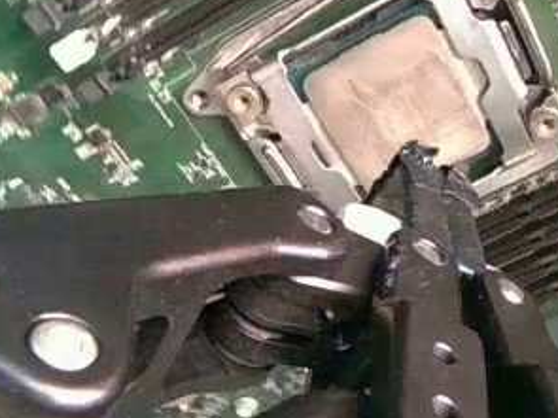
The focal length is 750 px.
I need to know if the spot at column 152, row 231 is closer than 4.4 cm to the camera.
no
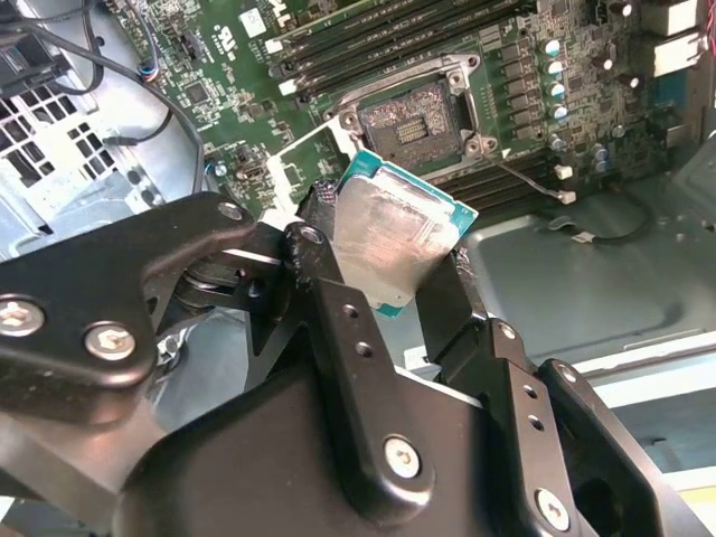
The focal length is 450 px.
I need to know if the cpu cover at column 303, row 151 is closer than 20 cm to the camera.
no
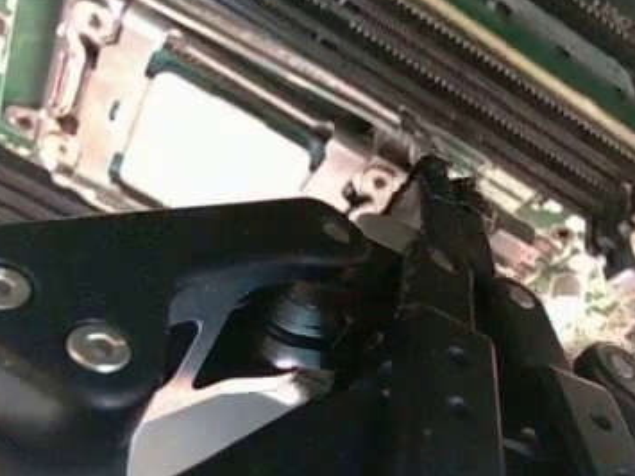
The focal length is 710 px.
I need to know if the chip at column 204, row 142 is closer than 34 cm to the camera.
yes
